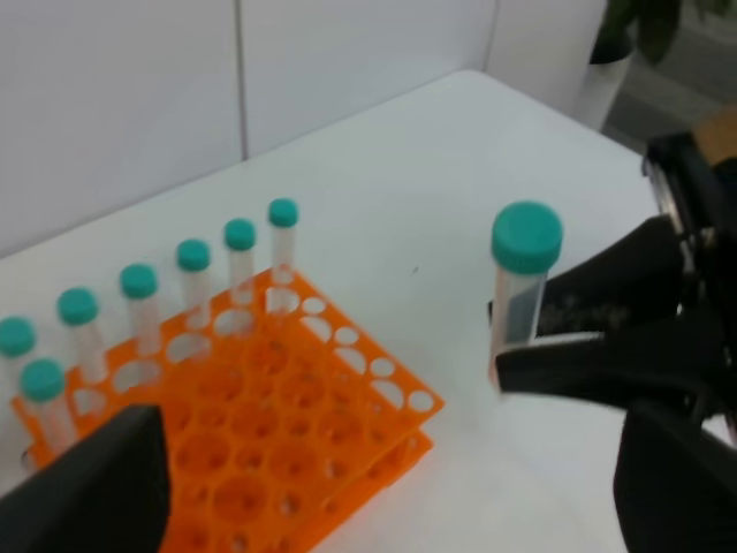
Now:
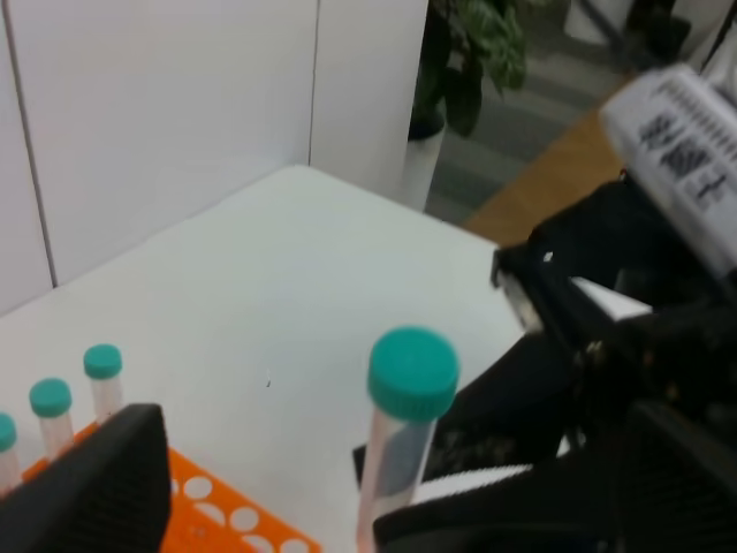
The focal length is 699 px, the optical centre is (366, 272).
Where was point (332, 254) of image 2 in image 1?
[492, 158]
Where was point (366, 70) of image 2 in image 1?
out of view
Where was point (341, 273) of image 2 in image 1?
[498, 177]
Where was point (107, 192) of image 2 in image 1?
[296, 77]
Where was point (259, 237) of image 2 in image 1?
[425, 135]
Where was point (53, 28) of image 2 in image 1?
out of view
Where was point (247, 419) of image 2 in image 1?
[394, 289]
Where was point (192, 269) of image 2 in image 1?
[361, 156]
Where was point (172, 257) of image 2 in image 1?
[345, 144]
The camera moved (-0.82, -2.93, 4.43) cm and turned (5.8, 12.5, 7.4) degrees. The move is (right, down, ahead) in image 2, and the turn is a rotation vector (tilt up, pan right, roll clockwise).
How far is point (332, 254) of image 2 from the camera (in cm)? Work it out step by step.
Match in image 1: (492, 158)
Lens distortion: small
Without the rotation = (492, 158) rotated by (-5.8, -12.5, -7.4) degrees = (327, 226)
Disparity in y = 226 - 254 = -28 px
Pixels from centre = 226 - 272 = -46 px
Depth = (focal length × move down - pixels from centre × move ahead) / disparity = (699 × (-2.93) - (-46) × 4.43) / (-28) = (-2048.07 - (-203.78)) / (-28) = -1844.29 / (-28) = 65.9 cm
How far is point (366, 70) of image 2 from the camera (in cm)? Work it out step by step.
Match in image 1: out of view, so can't triangulate
Depth ≈ 88.6 cm
